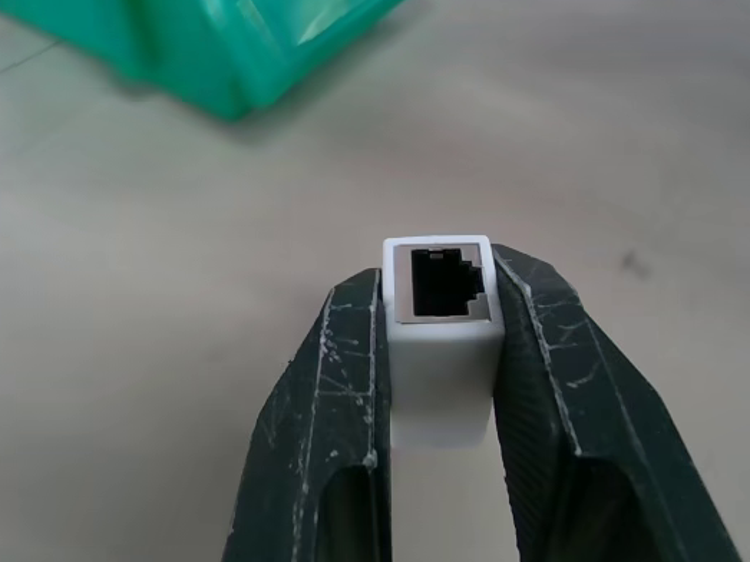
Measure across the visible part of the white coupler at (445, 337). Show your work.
Actual size ~ 3.4 cm
Edges: (439, 237), (452, 444)
Apparent size = sqrt((452 - 439)**2 + (444 - 237)**2) = 207 px
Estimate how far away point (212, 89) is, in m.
0.156
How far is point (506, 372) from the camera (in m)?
0.079
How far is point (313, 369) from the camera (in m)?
0.068
